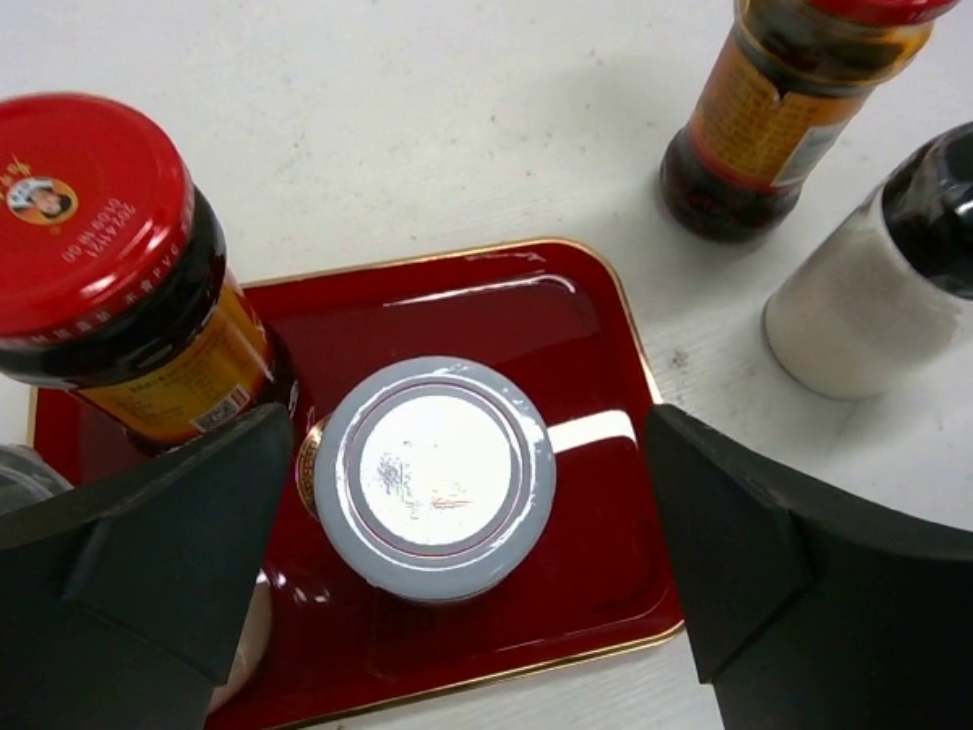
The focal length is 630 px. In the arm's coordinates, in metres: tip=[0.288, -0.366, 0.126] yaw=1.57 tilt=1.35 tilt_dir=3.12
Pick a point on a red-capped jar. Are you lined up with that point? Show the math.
Red-capped jar: pixel (829, 25)
Spot straight below the gripper: (461, 438)
Error right in the picture ≈ 0.113 m
Error up in the picture ≈ 0.128 m
Picture right, in the arm's axes = (cos(yaw), sin(yaw)) = (cos(1.57), sin(1.57)) = (0.001, 1.000)
Picture up, in the arm's axes = (-sin(yaw), cos(yaw)) = (-1.000, 0.001)
Move = error right * picture right + error up * picture up = 0.113 * (0.001, 1.000) + 0.128 * (-1.000, 0.001) = (-0.128, 0.113) m
Target = tip + move = (0.288, -0.366) + (-0.128, 0.113) = (0.160, -0.253) m
Distance to move = sqrt((-0.128)^2 + 0.113^2) = 0.171 m
Lined up (within 0.02 m)? 0.171 >= 0.02, so no
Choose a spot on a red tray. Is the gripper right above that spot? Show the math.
Red tray: pixel (534, 309)
Spot straight below the gripper: (461, 438)
Error right in the picture ≈ 0.036 m
Error up in the picture ≈ 0.091 m
Picture right, in the arm's axes = (cos(yaw), sin(yaw)) = (cos(1.57), sin(1.57)) = (0.001, 1.000)
Picture up, in the arm's axes = (-sin(yaw), cos(yaw)) = (-1.000, 0.001)
Move = error right * picture right + error up * picture up = 0.036 * (0.001, 1.000) + 0.091 * (-1.000, 0.001) = (-0.091, 0.036) m
Target = tip + move = (0.288, -0.366) + (-0.091, 0.036) = (0.197, -0.330) m
Distance to move = sqrt((-0.091)^2 + 0.036^2) = 0.098 m
Lined up (within 0.02 m)? 0.098 >= 0.02, so no
